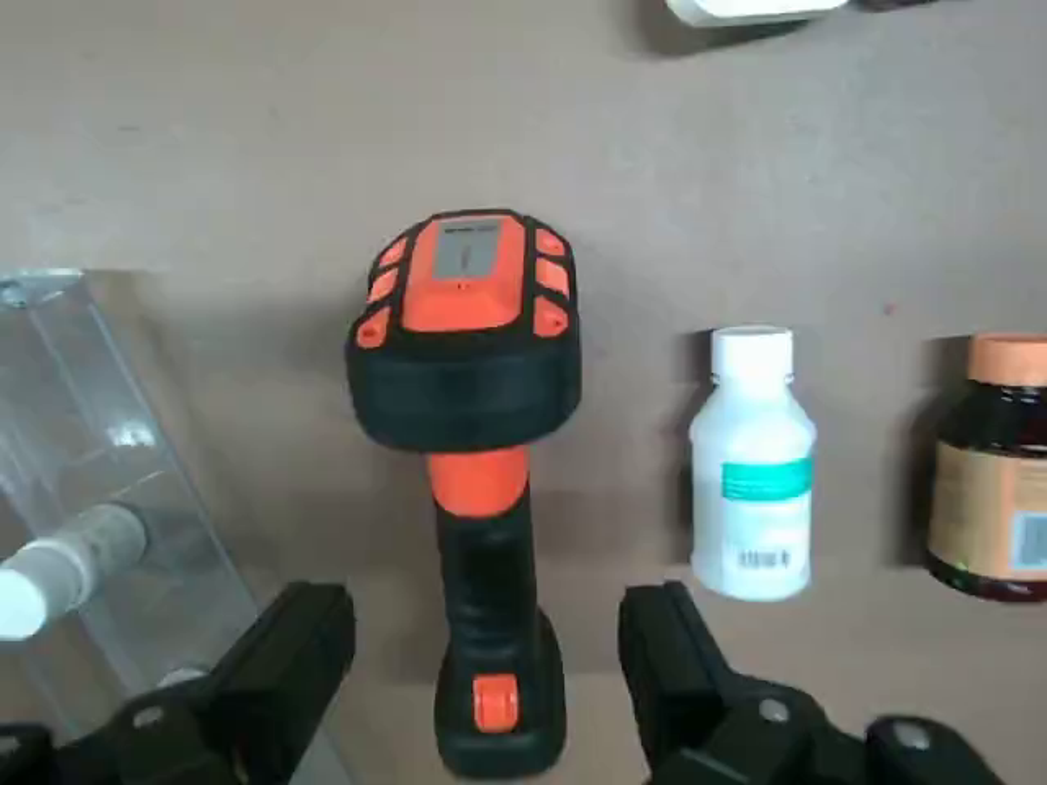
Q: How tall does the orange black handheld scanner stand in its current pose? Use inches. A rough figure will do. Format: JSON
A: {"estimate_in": 4}
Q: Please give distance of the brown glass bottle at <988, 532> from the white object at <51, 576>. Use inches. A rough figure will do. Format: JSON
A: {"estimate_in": 13}
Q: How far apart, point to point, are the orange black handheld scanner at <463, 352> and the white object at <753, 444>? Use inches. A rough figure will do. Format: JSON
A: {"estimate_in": 5}
